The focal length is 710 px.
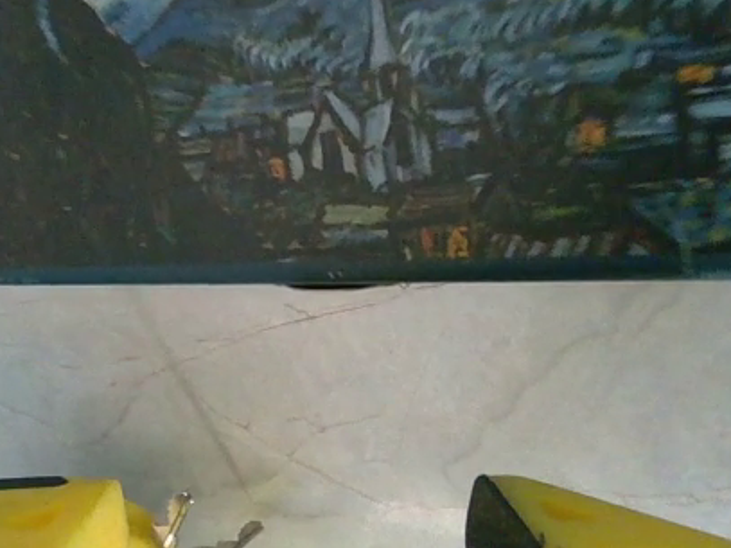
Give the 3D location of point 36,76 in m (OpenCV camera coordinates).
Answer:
(-0.050, -0.030, 0.101)

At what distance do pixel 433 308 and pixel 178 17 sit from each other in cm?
9.4

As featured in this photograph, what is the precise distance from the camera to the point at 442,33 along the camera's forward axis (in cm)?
7.5

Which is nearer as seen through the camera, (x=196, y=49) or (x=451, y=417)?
(x=196, y=49)

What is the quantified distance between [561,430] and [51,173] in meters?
0.115

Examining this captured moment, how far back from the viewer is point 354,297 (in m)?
0.171

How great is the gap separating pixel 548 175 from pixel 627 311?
8.2cm

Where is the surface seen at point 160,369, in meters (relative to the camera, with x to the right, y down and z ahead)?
(-0.060, 0.028, 0.202)

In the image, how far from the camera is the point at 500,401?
0.161 meters

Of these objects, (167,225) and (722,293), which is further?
(722,293)

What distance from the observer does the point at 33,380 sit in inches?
9.00

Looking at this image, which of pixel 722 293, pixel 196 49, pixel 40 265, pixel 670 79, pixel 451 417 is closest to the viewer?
pixel 670 79

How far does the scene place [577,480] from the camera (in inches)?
6.18

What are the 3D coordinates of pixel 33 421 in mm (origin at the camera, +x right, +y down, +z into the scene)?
(-114, 51, 233)

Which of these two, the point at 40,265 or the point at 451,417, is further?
the point at 451,417

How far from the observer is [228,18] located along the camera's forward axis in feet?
0.278

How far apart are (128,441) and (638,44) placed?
0.628 ft

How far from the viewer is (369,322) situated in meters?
0.171

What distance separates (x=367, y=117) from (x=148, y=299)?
0.451ft

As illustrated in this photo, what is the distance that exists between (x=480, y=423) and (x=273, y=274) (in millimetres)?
89

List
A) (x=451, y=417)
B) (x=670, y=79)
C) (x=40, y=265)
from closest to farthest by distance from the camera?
(x=670, y=79)
(x=40, y=265)
(x=451, y=417)

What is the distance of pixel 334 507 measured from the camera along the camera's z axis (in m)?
0.185

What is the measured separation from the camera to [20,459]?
9.43 inches
